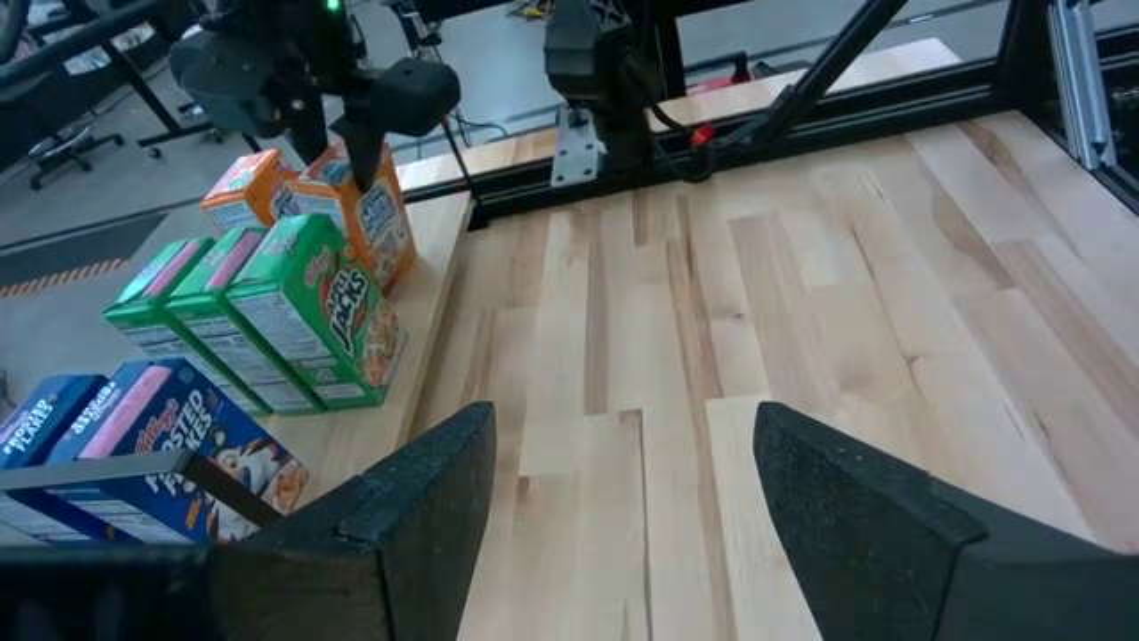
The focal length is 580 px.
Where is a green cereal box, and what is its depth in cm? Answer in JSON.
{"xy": [306, 296], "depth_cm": 35.4}
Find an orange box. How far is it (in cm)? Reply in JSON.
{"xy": [369, 216], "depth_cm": 45.9}
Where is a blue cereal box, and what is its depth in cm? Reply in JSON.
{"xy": [171, 415], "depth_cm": 29.6}
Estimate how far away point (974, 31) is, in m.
2.257
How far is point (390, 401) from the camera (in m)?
0.417
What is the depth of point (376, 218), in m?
0.470
